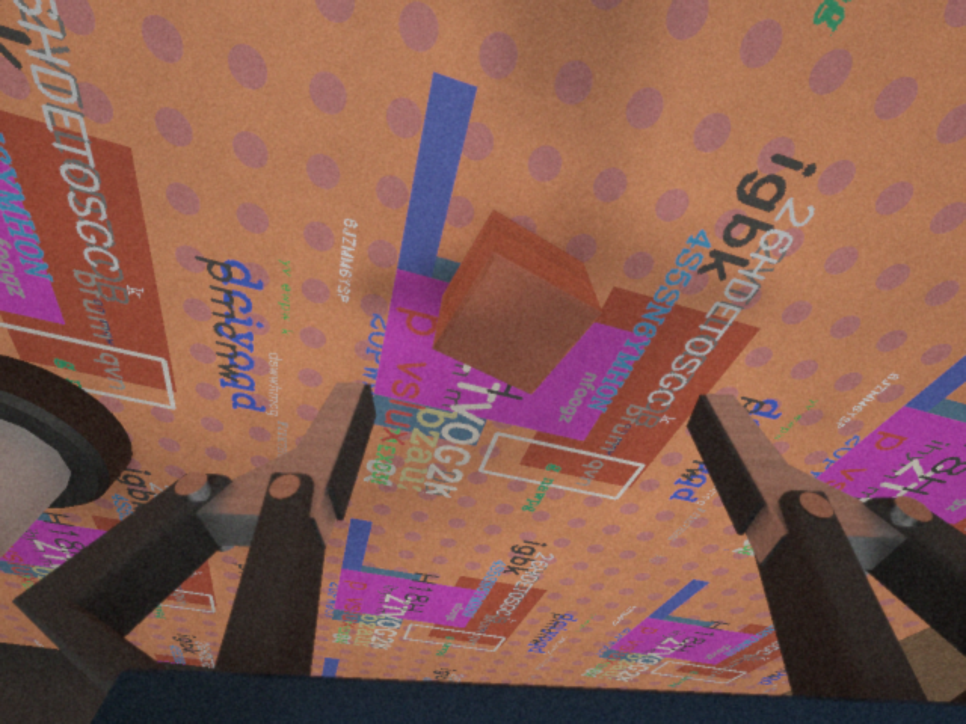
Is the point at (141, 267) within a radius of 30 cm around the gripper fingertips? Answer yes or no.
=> Yes.
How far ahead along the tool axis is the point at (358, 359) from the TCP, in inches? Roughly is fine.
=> 3 in.
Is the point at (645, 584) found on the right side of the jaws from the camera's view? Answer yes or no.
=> Yes.
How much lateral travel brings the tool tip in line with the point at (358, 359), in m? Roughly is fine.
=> Left 0.07 m.
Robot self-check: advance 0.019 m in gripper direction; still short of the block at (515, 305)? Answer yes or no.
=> Yes.
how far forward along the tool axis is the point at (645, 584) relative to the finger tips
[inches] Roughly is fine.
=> 3 in.
